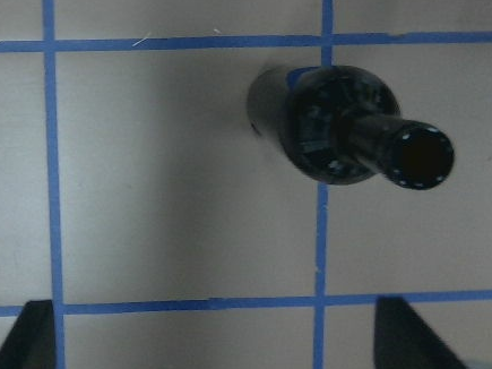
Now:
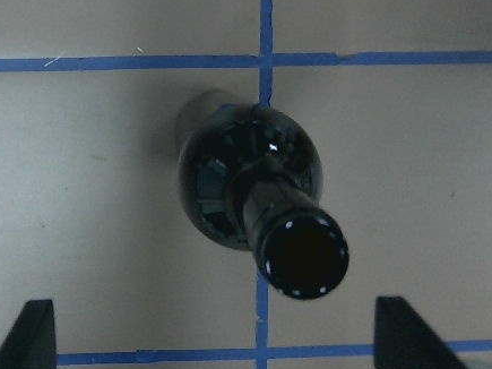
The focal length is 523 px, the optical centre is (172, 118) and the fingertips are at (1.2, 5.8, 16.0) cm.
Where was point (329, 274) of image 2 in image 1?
[444, 172]
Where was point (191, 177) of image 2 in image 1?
[294, 126]
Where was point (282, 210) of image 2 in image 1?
[398, 128]
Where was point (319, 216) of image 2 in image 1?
[428, 127]
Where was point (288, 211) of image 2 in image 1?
[403, 127]
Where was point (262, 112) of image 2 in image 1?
[348, 70]
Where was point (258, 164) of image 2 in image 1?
[354, 108]
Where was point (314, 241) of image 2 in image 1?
[430, 147]
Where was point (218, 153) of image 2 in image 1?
[318, 104]
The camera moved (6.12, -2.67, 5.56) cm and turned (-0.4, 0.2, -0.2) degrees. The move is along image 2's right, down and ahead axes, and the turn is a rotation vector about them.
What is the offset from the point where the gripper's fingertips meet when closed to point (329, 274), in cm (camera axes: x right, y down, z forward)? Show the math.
In image 1: (444, 172)
Lens distortion: small
Without the rotation = (444, 172) rotated by (0.4, -0.2, 0.2) degrees = (441, 169)
Shift in x = 441 - 329 = 112 px
Pixels from centre = 441 - 172 = 269 px
Depth = (focal length * move right - pixels from centre * move ahead) / shift = (523 * 6.12 - 269 * 5.56) / 112 = (3200.76 - 1495.64) / 112 = 1705.12 / 112 = 15.2 cm
Right of the camera = (x - centre x) * depth / focal length = (329 - 172) * 15.2 / 523 = 4.6 cm
Down from the camera = (y - centre y) * depth / focal length = (274 - 118) * 15.2 / 523 = 4.5 cm
Offset = (right, down, depth) - fingertips = (4.6, 4.5, 15.2) - (1.2, 5.8, 16.0) = (3.4, -1.3, -0.8) cm
Between the fingers? maybe
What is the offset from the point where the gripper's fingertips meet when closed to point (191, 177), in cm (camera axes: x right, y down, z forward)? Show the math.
In image 1: (294, 126)
Lens distortion: small
Without the rotation = (294, 126) rotated by (0.4, -0.2, 0.2) degrees = (292, 123)
Shift in x = 292 - 191 = 101 px
Pixels from centre = 292 - 172 = 120 px
Depth = (focal length * move right - pixels from centre * move ahead) / shift = (523 * 6.12 - 120 * 5.56) / 101 = (3200.76 - 667.2) / 101 = 2533.56 / 101 = 25.1 cm
Right of the camera = (x - centre x) * depth / focal length = (191 - 172) * 25.1 / 523 = 0.9 cm
Down from the camera = (y - centre y) * depth / focal length = (177 - 118) * 25.1 / 523 = 2.8 cm
Offset = (right, down, depth) - fingertips = (0.9, 2.8, 25.1) - (1.2, 5.8, 16.0) = (-0.3, -3.0, 9.1) cm
Between the fingers? no
